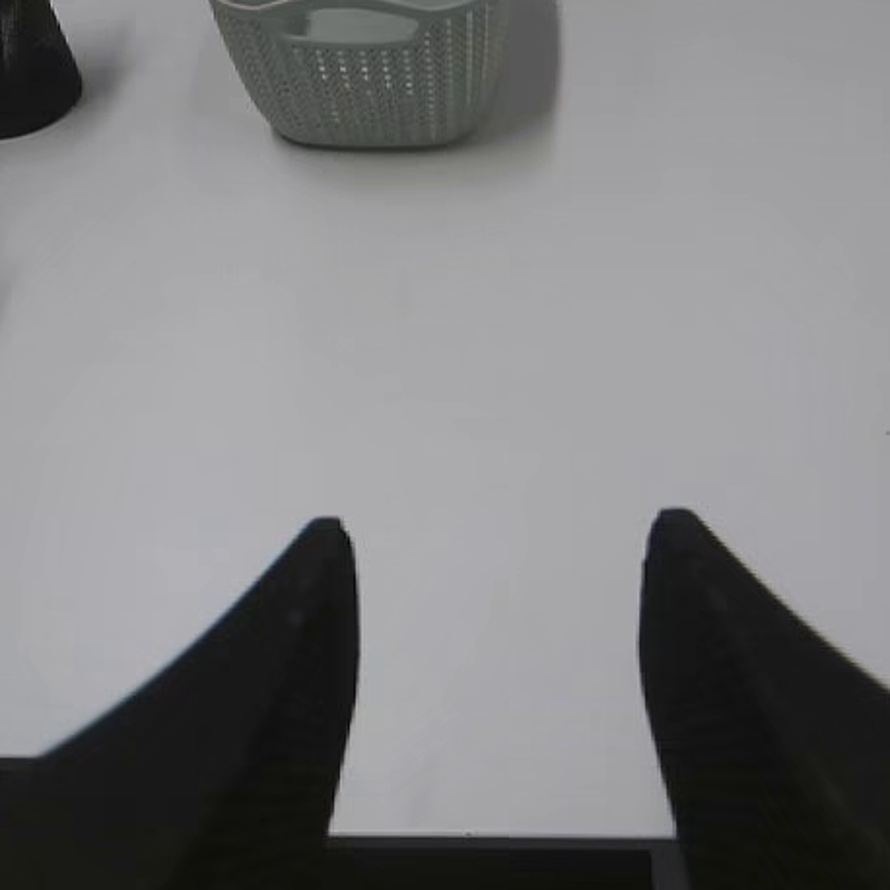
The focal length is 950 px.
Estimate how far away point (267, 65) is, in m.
0.469
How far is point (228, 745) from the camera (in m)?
0.072
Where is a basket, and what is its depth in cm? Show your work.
Position in the image: (360, 53)
Endpoints: (230, 52), (502, 52)
Apparent size = 502 − 230 = 272 px
Real size ≈ 13.4 cm
Distance = focal length × real size ÷ apparent size = 950 × 13.4 ÷ 272 = 46.8 cm
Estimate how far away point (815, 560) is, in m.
0.352
